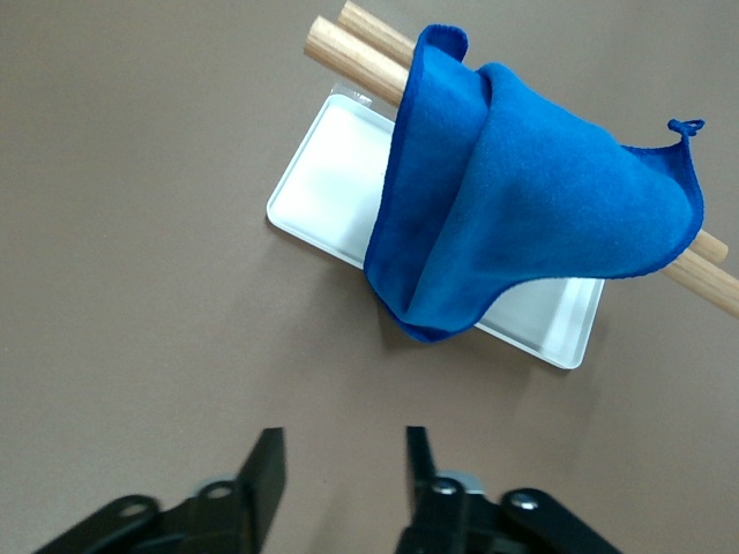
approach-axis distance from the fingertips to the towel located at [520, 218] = 29 mm
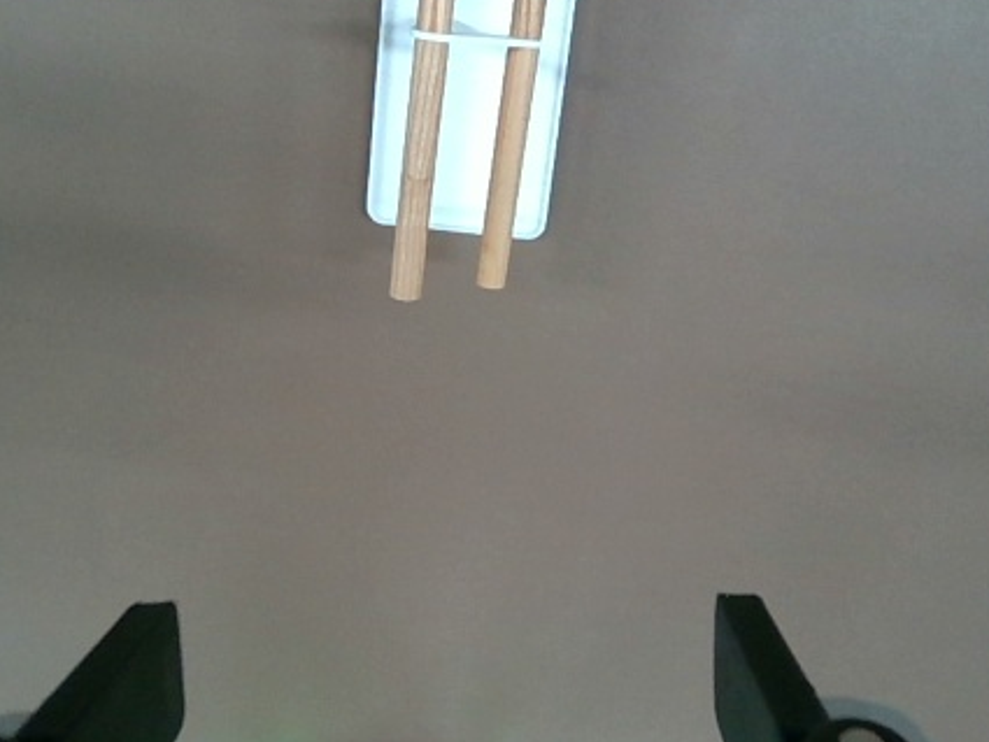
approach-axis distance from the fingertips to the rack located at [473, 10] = 338 mm
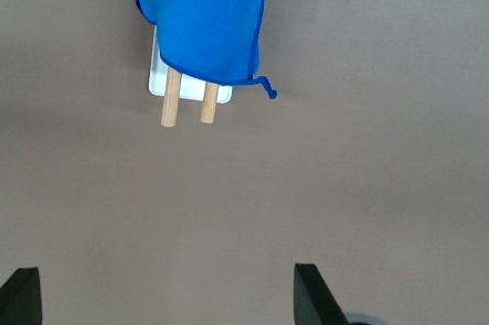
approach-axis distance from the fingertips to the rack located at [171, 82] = 261 mm
